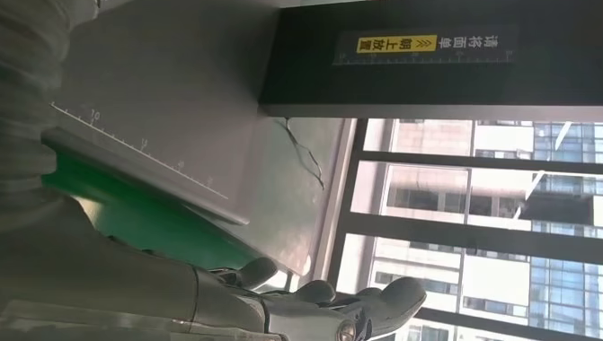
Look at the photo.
The image puts point (x=119, y=111) at a depth of 28.1cm.
Point (x=260, y=101) lies at roughly 45.1cm from the camera.
In camera coordinates, point (x=428, y=8) has a depth of 41.6cm.
Relative to the camera, point (x=319, y=56) sits at a depth of 44.4cm.
